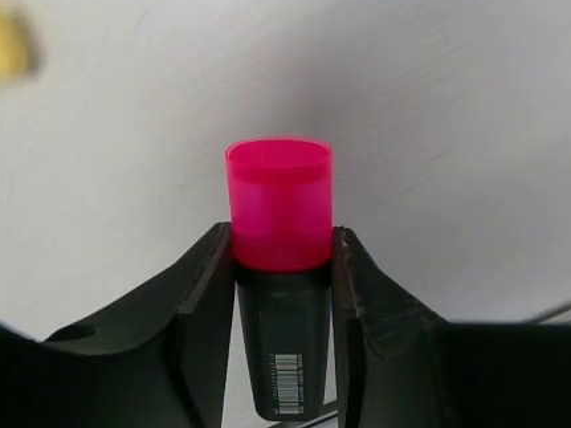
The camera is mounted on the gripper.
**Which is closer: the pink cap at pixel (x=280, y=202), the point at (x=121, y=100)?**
The pink cap at pixel (x=280, y=202)

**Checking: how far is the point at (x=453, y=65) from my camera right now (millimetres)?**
191 millimetres

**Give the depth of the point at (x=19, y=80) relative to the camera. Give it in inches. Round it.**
8 inches

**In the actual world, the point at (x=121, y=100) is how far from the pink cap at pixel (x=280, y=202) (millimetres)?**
102 millimetres

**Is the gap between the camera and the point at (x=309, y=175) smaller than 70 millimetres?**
No

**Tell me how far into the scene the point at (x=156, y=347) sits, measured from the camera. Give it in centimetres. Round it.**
8 centimetres

